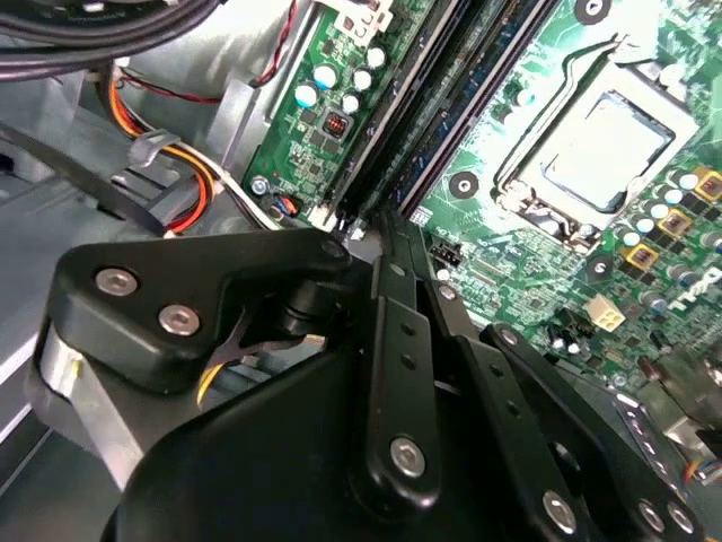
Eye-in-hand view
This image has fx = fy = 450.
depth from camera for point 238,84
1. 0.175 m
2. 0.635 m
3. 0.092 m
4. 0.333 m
1
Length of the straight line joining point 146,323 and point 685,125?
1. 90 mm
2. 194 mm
2
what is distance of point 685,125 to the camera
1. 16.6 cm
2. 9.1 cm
1
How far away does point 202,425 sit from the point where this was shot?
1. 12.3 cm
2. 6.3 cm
2
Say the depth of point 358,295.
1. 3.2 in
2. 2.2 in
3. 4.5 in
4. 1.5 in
3
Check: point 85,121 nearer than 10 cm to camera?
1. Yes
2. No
2
